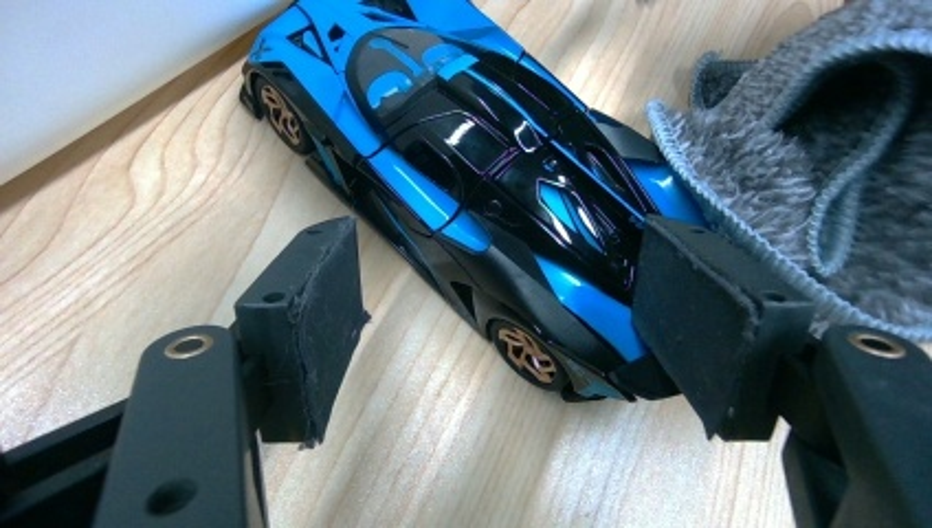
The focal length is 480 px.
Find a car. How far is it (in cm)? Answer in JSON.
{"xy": [506, 183], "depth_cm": 10.4}
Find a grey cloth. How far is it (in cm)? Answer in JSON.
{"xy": [796, 148], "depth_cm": 12.3}
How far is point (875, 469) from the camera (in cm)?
4.7
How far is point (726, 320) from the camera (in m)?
0.072
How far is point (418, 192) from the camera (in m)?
0.106
